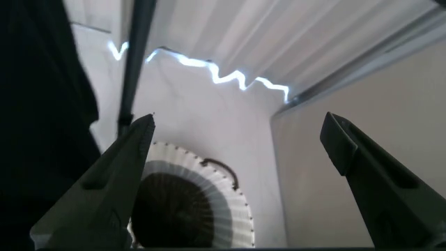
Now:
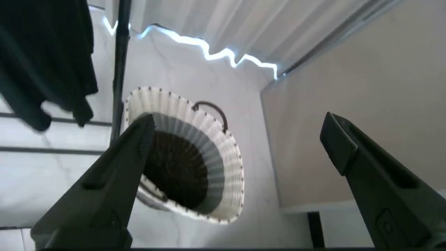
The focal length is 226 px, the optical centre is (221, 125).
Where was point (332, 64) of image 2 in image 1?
[350, 101]
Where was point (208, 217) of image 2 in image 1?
out of view
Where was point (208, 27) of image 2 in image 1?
[218, 49]
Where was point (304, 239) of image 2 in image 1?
out of view
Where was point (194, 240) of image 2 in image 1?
out of view
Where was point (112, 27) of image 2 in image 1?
[119, 51]
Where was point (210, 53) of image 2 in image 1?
[220, 76]
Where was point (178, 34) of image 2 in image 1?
[187, 57]
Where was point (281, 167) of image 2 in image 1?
[290, 202]
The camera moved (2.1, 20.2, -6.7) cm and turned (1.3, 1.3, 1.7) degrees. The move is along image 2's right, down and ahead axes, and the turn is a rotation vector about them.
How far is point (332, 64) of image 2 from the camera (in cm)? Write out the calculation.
Match in image 1: (350, 101)
Lens distortion: small
With the camera's turn undone = (350, 101) rotated by (-1.3, -1.3, -1.7) degrees = (342, 103)
Parallax in y = 103 - 64 = 39 px
Pixels from centre = 103 - 125 = -22 px
Depth = (focal length · move down - pixels from centre · move ahead) / parallax = (226 · 20.2 - (-22) · (-6.7)) / 39 = (4565.2 - 147.4) / 39 = 4417.8 / 39 = 113.3 cm
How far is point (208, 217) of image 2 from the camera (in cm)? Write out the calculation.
Match in image 1: out of view, so can't triangulate
Depth ≈ 67.8 cm
